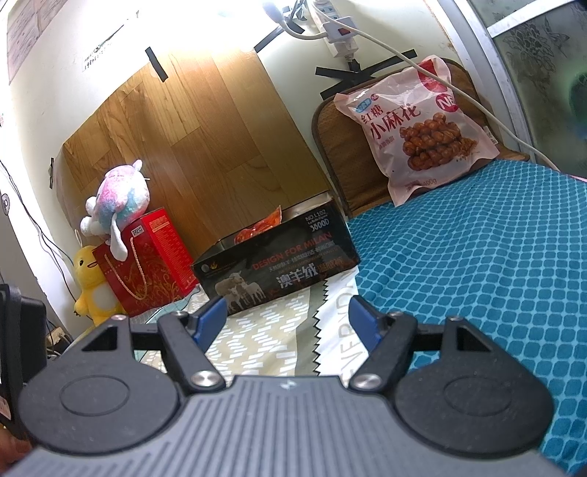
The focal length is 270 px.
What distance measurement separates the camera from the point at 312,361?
19.6 cm

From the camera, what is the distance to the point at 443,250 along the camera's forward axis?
0.239m

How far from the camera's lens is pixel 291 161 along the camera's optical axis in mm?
534

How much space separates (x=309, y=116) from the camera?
511 mm

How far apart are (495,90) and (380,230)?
0.438 metres

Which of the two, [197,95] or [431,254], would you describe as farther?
[197,95]

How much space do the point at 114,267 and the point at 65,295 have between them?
1.395 feet

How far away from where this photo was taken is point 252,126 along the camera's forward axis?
0.514 m

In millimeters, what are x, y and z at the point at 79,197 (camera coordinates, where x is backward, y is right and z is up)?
(-646, -613, 110)

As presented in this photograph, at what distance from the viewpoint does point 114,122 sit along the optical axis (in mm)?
563

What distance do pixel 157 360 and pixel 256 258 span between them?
173 millimetres

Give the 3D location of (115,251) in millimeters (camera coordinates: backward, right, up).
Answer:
(-487, -348, -38)

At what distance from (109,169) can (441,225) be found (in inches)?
29.43

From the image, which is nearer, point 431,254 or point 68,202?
point 431,254

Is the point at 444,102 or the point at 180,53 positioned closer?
the point at 444,102

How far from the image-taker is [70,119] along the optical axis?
579 mm

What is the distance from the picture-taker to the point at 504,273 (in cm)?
15.9

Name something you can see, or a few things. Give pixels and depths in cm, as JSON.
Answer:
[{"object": "box", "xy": [281, 263], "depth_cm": 32.3}, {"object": "teal blanket", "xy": [477, 264], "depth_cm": 18.6}]
